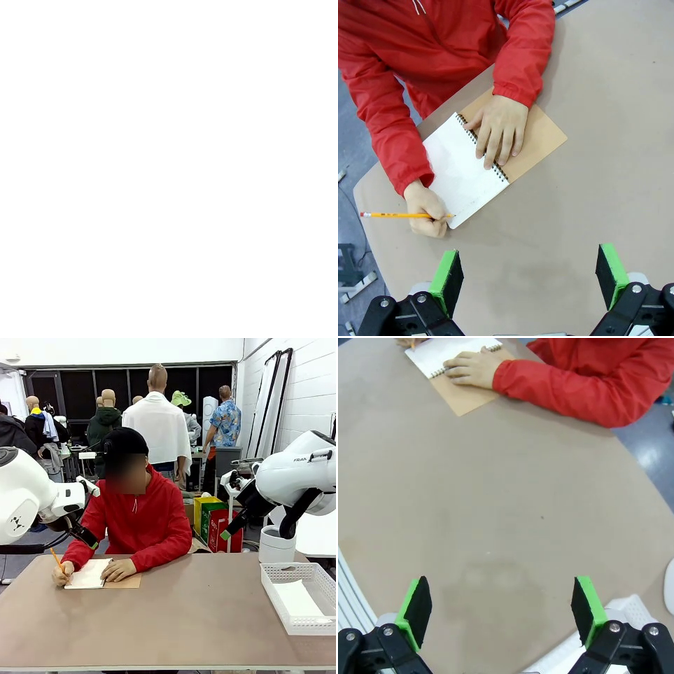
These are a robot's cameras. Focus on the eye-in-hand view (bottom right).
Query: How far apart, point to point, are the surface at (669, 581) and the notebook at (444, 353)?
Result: 28.0 inches.
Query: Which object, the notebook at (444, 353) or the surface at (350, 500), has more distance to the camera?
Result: The notebook at (444, 353).
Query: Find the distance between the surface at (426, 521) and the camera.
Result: 16.8 inches.
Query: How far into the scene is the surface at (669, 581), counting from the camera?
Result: 16.1 inches.
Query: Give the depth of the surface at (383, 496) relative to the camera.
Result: 17.0 inches.
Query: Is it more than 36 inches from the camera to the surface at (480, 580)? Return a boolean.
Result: False
